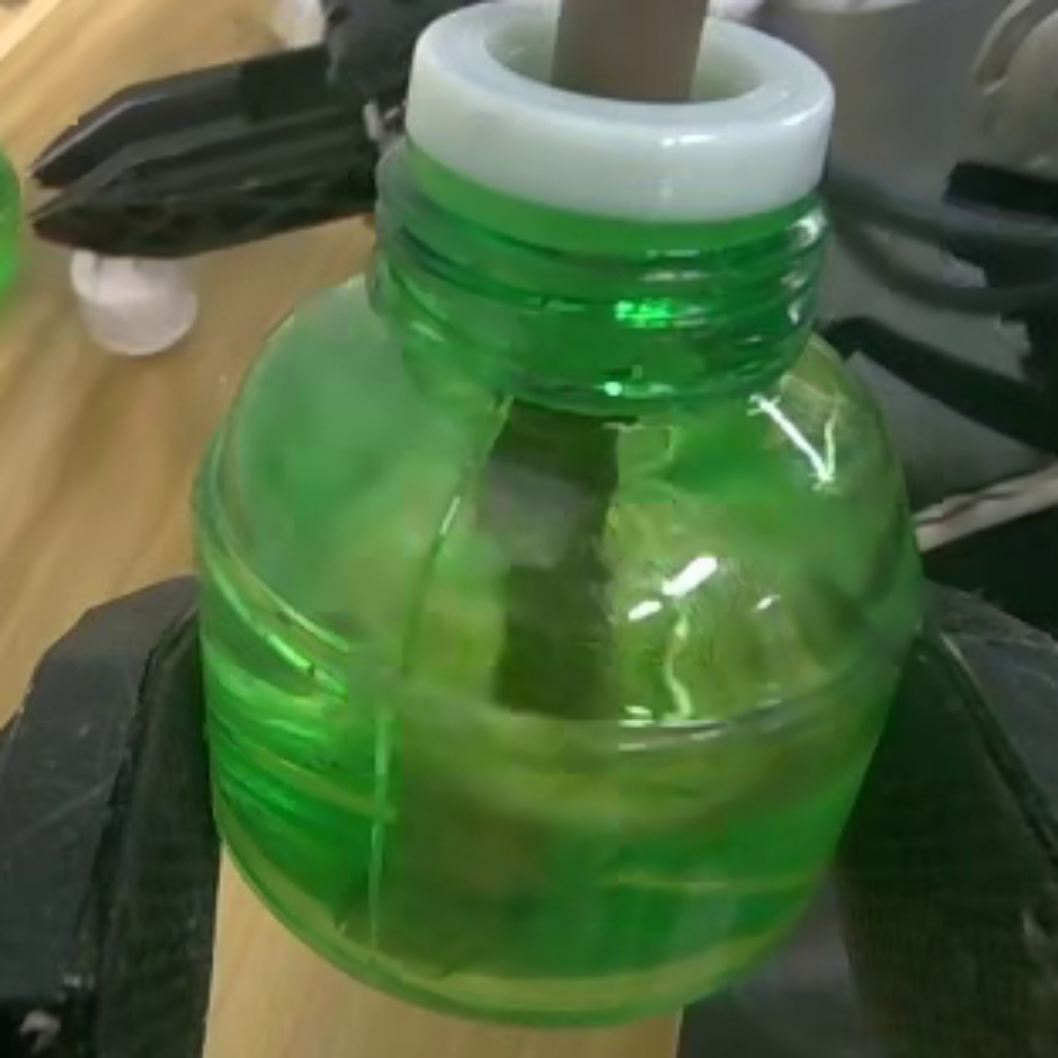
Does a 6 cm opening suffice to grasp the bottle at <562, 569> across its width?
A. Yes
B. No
A.
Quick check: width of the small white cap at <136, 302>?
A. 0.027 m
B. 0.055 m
A.
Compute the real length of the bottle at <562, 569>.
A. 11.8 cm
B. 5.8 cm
B.
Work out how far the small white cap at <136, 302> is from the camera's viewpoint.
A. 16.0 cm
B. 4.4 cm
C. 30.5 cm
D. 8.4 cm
C.
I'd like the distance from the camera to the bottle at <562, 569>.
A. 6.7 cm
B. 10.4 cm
A.
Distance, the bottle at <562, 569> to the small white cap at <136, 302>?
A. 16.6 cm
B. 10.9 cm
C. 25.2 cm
C.
